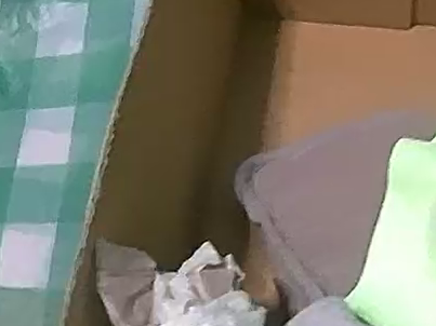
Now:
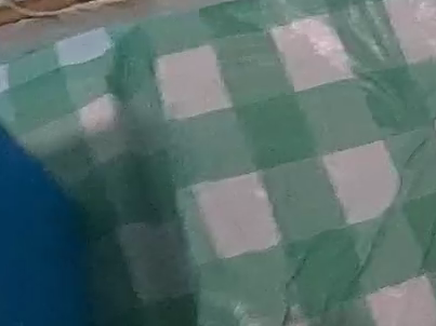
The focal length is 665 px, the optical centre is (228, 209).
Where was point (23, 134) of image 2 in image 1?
out of view
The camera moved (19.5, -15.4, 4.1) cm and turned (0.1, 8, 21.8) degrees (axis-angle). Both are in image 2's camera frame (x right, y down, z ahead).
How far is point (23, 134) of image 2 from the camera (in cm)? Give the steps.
In image 1: out of view, so can't triangulate
Depth by eye ≈ 31.1 cm
